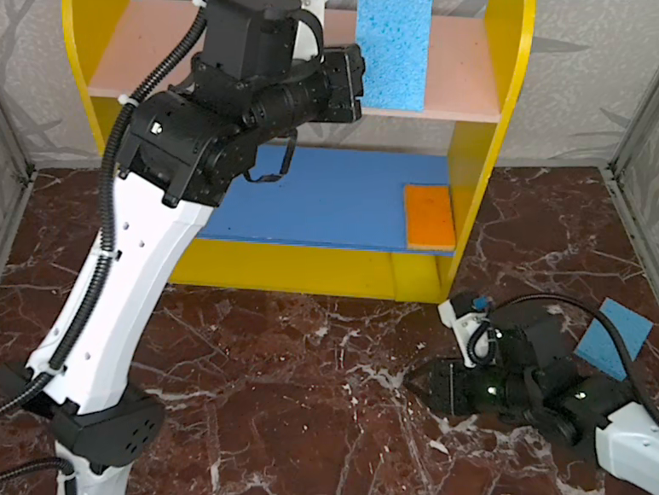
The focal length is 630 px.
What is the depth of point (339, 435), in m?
0.901
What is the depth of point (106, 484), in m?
0.565
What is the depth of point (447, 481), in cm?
85.6
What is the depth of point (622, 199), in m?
1.238
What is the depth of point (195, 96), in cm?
48.6
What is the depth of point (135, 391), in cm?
53.7
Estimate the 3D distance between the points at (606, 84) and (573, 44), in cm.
12.4
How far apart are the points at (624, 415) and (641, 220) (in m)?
0.746
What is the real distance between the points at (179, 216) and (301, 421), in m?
0.555
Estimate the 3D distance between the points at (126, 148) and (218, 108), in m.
0.075
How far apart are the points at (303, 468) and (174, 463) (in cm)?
18.0
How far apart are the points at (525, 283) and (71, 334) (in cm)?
82.5
